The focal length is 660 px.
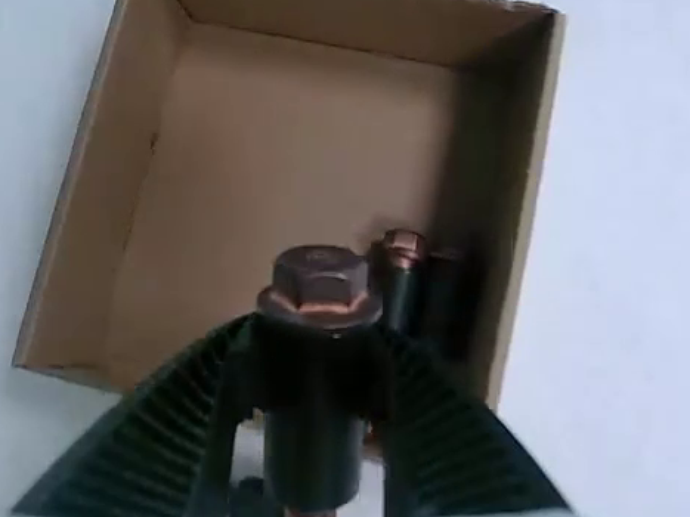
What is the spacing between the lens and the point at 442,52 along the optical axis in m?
0.262

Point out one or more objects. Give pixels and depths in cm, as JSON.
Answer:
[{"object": "cardboard box", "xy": [118, 172], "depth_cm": 25.1}, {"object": "sleeved bolt", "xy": [318, 285], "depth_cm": 11.9}]

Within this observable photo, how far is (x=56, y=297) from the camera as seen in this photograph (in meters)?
0.226

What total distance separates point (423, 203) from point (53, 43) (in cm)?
17.6

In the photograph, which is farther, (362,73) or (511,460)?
(362,73)

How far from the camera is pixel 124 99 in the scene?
0.812ft

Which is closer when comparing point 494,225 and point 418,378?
point 418,378

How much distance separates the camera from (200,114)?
27.7 centimetres

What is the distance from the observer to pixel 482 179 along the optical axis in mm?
262

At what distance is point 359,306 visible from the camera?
4.84 inches

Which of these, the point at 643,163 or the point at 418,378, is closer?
the point at 418,378

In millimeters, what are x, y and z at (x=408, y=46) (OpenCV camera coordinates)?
(25, -84, 263)

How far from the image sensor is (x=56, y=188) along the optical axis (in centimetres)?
27.8

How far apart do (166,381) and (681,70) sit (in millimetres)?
242

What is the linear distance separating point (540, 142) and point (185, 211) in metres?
0.140

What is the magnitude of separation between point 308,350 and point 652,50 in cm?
21.8

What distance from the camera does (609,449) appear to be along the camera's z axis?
0.789 ft

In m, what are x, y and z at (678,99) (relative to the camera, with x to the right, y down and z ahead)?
(0.130, -0.062, 0.261)
